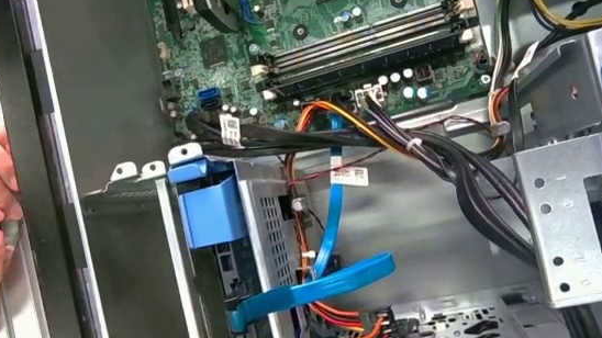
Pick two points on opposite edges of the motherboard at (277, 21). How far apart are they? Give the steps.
Physical size ≈ 24.9 cm
Edge pixels: (155, 31), (474, 7)
Apparent size = √((474 - 155)² + (31 - 7)²) = 320 px
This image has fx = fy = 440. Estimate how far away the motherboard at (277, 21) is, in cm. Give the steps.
Distance from the camera = focal length · physical size / apparent size = 440 · 24.9 / 320 = 34.2 cm
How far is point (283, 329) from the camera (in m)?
0.213
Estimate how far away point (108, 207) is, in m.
0.259
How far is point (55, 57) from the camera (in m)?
0.219
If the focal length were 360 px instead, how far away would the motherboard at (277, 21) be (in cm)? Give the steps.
Distance from the camera = focal length · physical size / apparent size = 360 · 24.9 / 320 = 28.0 cm
